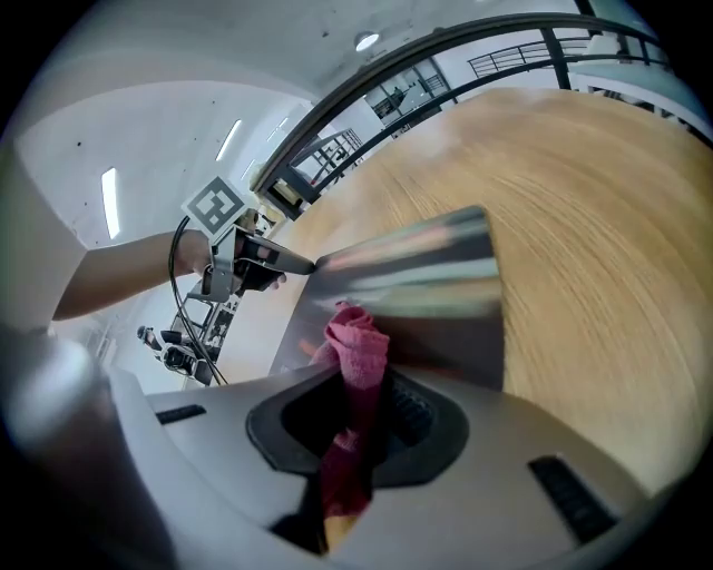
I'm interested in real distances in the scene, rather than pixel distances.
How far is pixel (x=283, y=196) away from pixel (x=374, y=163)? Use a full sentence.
Measured in 3D, the distance from pixel (x=283, y=196) to pixel (x=374, y=163) is 56.0 centimetres.
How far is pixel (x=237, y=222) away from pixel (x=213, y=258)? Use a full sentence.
Measured in 3D, the distance from pixel (x=237, y=222) to pixel (x=213, y=258) is 5.4 centimetres.
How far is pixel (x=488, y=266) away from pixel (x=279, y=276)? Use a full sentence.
Measured in 3D, the distance from pixel (x=488, y=266) to pixel (x=279, y=276) is 27.6 centimetres.
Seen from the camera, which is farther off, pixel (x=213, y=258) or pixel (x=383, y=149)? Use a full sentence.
Of pixel (x=213, y=258) and pixel (x=383, y=149), the more distant from the viewpoint is pixel (x=383, y=149).
